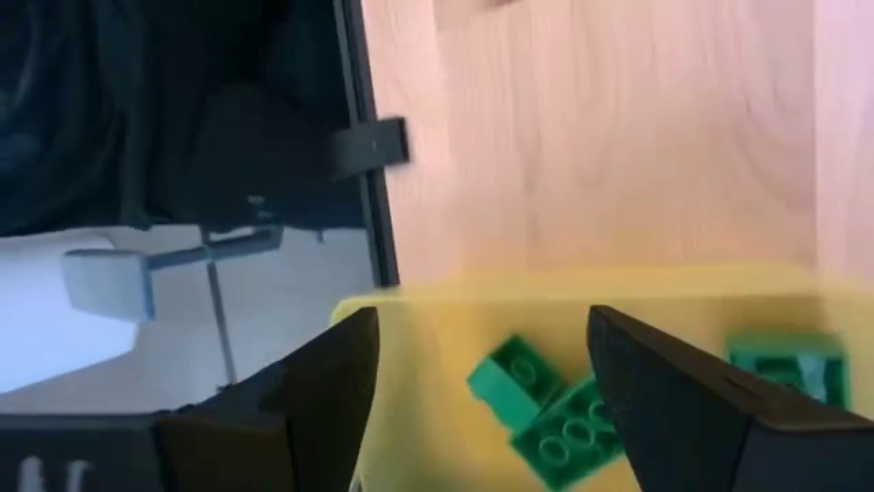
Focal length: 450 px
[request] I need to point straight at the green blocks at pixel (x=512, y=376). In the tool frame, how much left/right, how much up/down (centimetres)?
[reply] The alignment correction needed for the green blocks at pixel (x=512, y=376) in the gripper's own frame is 2.3 cm to the right and 7.2 cm down.
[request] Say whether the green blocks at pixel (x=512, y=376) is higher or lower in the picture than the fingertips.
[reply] In the picture, the green blocks at pixel (x=512, y=376) appears lower than the fingertips.
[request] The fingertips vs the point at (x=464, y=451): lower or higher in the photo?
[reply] The fingertips are higher in the photo.
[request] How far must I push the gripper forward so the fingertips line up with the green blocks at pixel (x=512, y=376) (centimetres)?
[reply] Around 7.6 cm forward.
